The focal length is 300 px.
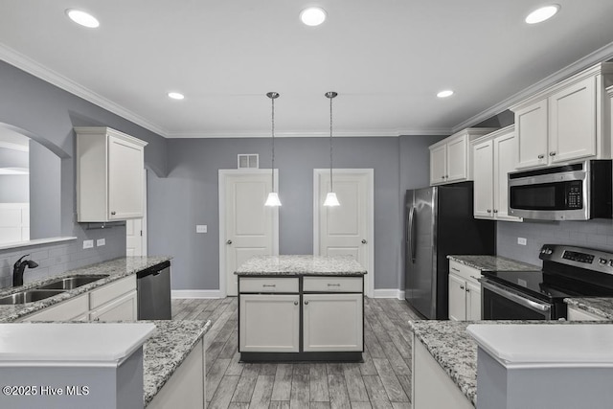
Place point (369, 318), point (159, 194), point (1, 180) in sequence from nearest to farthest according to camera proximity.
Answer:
point (369, 318), point (159, 194), point (1, 180)

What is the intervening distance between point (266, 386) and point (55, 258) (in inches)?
86.1

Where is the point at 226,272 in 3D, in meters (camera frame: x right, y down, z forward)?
(-1.31, 1.12, 4.99)

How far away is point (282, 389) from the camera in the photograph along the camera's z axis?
250 cm

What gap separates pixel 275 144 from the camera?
4934mm

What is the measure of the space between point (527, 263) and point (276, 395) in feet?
9.06

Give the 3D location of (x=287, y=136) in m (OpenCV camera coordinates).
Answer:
(-0.30, -1.10, 4.90)

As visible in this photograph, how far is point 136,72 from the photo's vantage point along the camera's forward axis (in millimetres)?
2664

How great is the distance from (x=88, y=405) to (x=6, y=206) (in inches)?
281

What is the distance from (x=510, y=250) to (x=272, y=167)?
3342mm

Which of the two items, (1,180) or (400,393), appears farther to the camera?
(1,180)

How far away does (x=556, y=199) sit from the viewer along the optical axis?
7.43 ft

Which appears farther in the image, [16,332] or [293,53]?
[293,53]

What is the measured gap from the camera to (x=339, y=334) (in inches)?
112

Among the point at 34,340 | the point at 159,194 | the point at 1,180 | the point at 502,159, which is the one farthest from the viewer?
the point at 1,180

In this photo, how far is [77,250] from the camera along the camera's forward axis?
9.77 feet

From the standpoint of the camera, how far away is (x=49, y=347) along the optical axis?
677mm

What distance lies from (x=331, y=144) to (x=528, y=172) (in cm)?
282

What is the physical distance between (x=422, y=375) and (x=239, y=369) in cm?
197

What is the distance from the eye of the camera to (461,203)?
12.0 feet

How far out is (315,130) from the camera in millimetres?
4801

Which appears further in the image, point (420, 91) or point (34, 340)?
point (420, 91)

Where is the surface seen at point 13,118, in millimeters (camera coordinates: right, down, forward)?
(-2255, -664, 2344)
